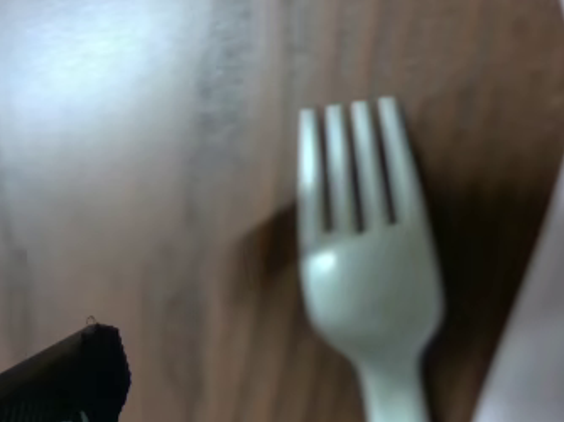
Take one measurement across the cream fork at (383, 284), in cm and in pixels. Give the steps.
Physical span ~ 2.8 cm
Edges: (304, 297), (440, 276)
Apparent span = sqrt((440 - 304)**2 + (297 - 276)**2) = 138 px
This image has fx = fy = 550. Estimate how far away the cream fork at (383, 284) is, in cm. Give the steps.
Distance = focal length * physical span / apparent span = 550 * 2.8 / 138 = 11.2 cm
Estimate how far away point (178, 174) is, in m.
0.115
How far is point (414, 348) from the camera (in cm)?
12.0
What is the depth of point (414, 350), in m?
0.121
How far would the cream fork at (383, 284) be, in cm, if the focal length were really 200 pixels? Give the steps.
Distance = focal length * physical span / apparent span = 200 * 2.8 / 138 = 4.1 cm
